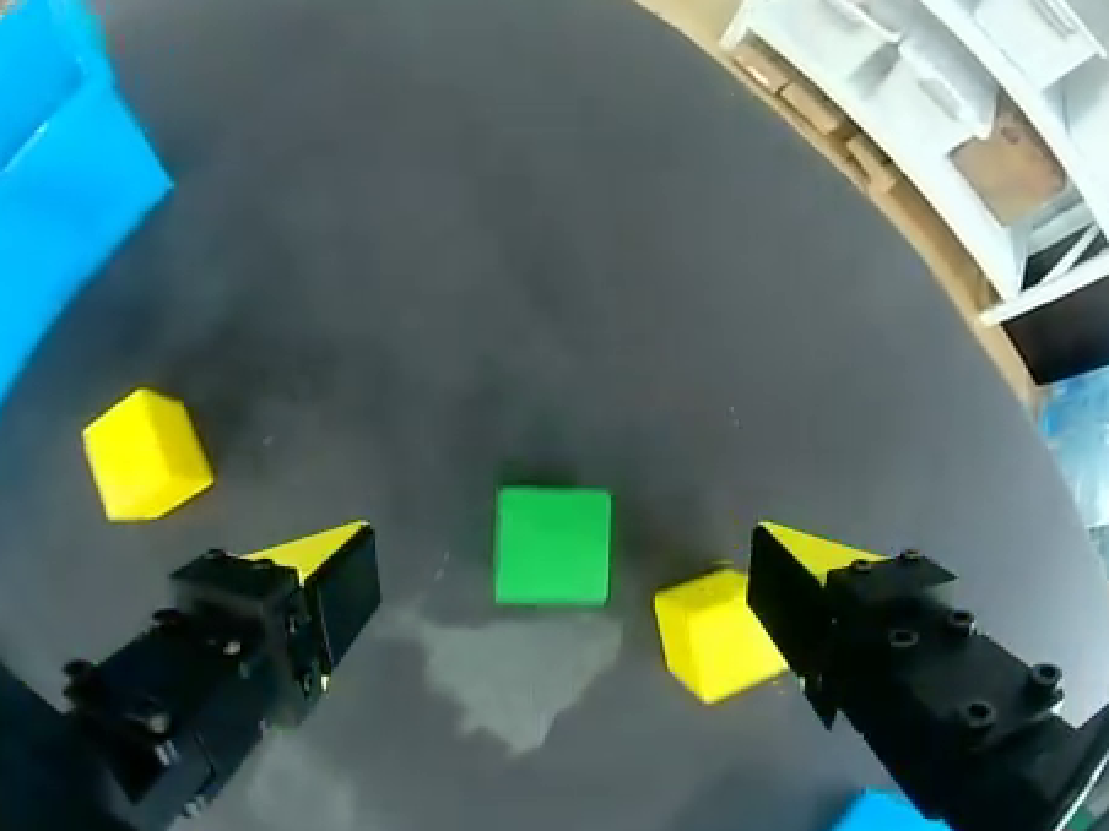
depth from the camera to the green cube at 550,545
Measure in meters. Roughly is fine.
0.12
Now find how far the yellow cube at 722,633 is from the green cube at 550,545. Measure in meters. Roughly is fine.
0.05
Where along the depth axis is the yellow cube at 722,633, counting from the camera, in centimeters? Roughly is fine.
12
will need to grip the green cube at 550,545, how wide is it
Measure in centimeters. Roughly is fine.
3
